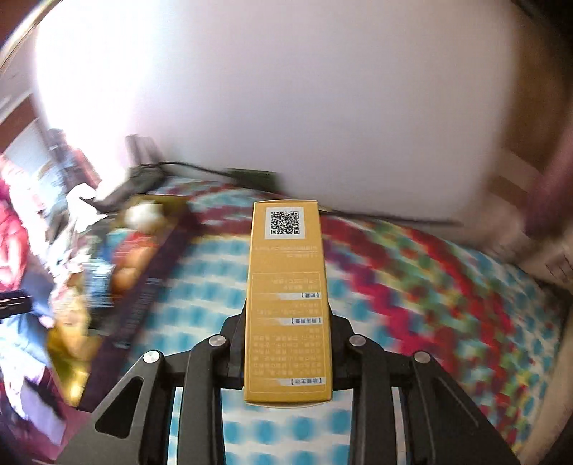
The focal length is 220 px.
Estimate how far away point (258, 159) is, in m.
0.29
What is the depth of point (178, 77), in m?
0.22
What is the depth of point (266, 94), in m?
0.21
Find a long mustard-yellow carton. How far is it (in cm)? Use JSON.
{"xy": [287, 304], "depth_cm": 7.9}
